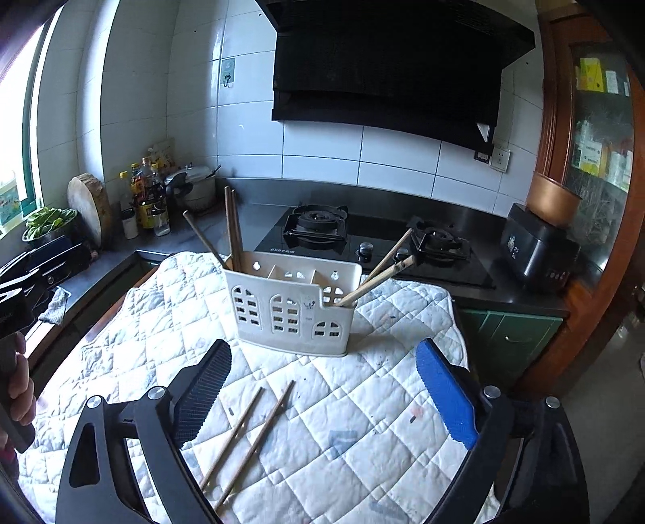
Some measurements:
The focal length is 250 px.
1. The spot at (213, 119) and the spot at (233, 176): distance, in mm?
About 309mm, straight-line.
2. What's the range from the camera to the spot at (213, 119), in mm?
Approximately 910mm.
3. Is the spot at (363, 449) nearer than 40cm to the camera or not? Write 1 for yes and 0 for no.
1
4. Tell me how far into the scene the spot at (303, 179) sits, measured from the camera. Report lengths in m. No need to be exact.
Somewhere near 1.03m.
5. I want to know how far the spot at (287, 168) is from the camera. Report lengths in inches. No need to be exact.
Approximately 40in.
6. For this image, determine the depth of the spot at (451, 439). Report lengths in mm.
It's roughly 260mm from the lens.
